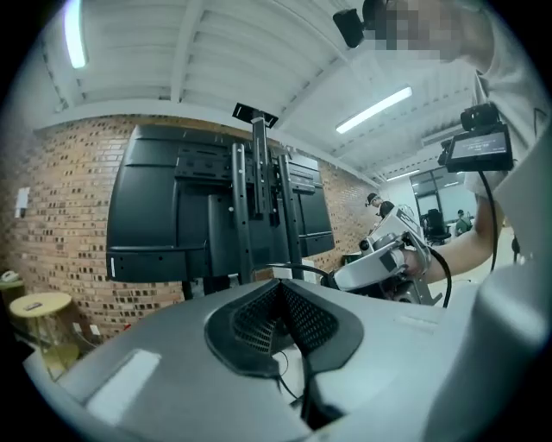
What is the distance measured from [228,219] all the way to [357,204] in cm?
326.3

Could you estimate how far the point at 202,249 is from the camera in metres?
0.427

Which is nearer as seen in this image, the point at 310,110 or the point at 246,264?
the point at 246,264

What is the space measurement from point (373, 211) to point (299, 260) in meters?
4.274

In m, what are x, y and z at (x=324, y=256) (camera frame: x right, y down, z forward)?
(0.721, 0.594, 1.892)

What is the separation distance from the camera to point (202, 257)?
42.1 centimetres

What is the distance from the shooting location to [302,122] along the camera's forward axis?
5.987ft

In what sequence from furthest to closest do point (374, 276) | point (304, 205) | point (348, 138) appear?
point (348, 138) > point (304, 205) > point (374, 276)

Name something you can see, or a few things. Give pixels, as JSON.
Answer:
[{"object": "thin black cable", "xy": [293, 265]}]

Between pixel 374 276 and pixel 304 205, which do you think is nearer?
pixel 374 276

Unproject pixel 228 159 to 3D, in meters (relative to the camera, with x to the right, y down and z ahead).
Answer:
(-0.193, -0.233, 0.476)

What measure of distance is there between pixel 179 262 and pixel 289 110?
85.36 inches

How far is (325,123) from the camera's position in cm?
187.7

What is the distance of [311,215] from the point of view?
77.9 cm

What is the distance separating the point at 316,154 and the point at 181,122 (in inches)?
86.60

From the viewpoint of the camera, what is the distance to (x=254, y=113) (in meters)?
0.587

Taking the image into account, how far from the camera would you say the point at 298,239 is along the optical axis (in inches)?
20.87

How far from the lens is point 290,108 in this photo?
1565mm
